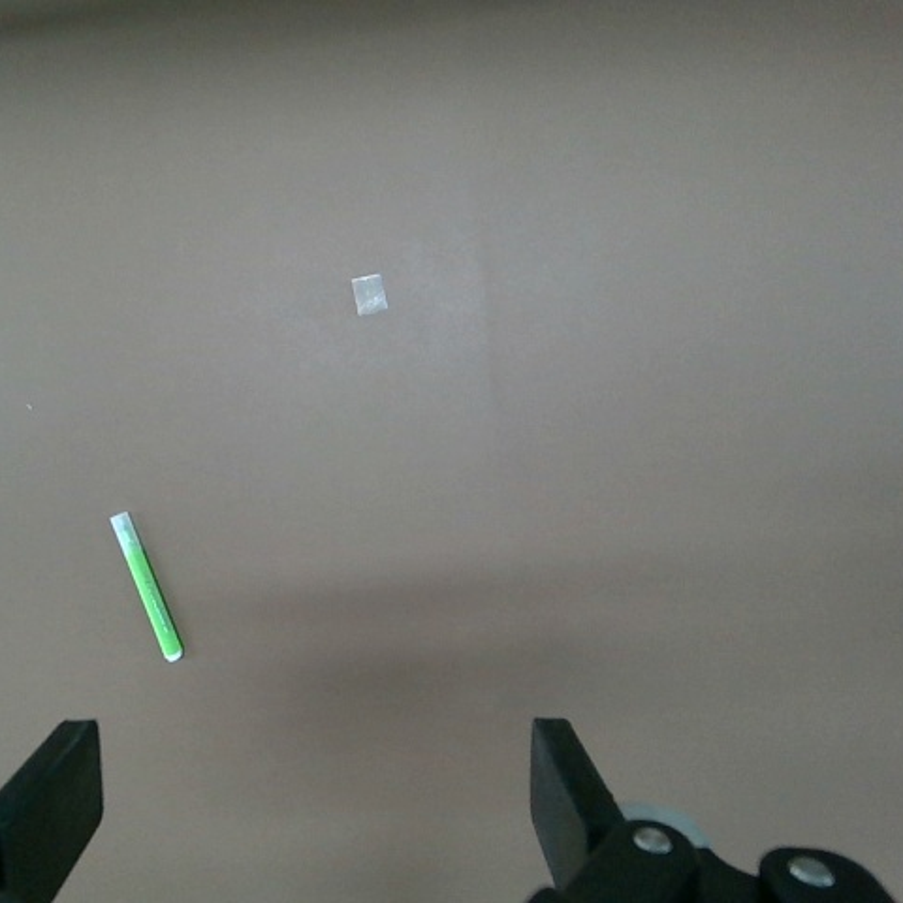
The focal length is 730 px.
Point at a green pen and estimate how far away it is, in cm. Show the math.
Position in the image: (125, 531)
Edges: (118, 513), (176, 658)
Apparent span = √((176 − 118)² + (658 − 513)²) = 156 px
True span ≈ 13.2 cm
Depth = focal length × true span / apparent span = 730 × 13.2 / 156 = 61.8 cm
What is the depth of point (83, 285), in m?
0.606
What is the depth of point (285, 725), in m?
0.619
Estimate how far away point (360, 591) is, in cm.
60.6
